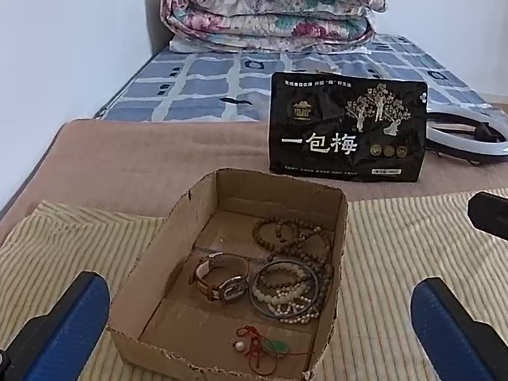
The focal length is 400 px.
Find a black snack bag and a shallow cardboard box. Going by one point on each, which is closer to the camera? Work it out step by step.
Black snack bag: at (348, 134), depth ≈ 57.0 cm
Shallow cardboard box: at (158, 259), depth ≈ 37.3 cm
Comparison: 37.3 < 57.0
Answer: shallow cardboard box
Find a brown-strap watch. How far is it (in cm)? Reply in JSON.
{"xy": [219, 281], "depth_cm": 40.0}
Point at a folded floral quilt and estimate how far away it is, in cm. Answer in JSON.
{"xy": [271, 2], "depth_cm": 121.1}
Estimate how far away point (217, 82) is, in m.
1.007
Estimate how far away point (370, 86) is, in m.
0.550
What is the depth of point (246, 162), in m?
0.624
